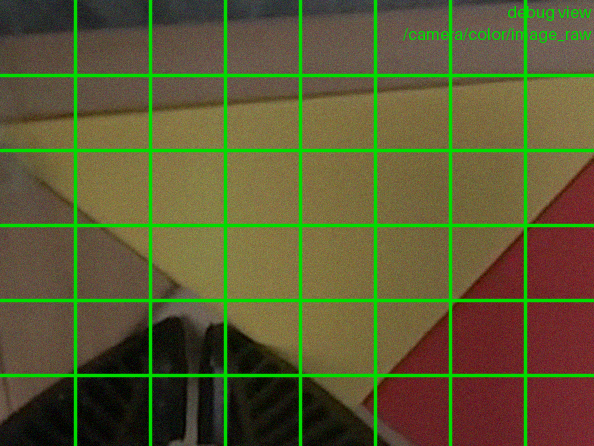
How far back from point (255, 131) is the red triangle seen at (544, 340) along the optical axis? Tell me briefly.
Around 2.3 cm deeper.
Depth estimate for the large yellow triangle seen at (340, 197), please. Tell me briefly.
Approximately 11.6 cm.
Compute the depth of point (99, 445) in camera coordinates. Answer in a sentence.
It's roughly 9.6 cm from the lens.
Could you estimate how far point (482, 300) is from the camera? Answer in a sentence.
That's 12.8 cm.
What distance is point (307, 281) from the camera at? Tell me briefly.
12.0 cm or so.
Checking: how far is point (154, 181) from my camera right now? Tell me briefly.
Estimated at 10.9 cm.
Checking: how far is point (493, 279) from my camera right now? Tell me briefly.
Depth: 12.7 cm.
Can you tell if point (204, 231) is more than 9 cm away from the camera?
yes
